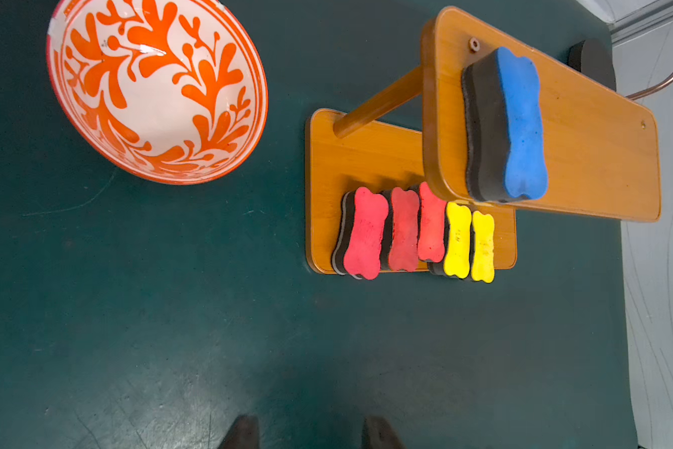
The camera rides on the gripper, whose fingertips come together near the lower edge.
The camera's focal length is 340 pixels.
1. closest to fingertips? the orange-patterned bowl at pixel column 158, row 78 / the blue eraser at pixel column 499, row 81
the blue eraser
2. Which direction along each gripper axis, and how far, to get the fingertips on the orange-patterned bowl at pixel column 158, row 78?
102 mm left; 79 mm up; 186 mm forward
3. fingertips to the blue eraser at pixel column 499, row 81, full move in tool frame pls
92 mm right; 81 mm up; 118 mm forward
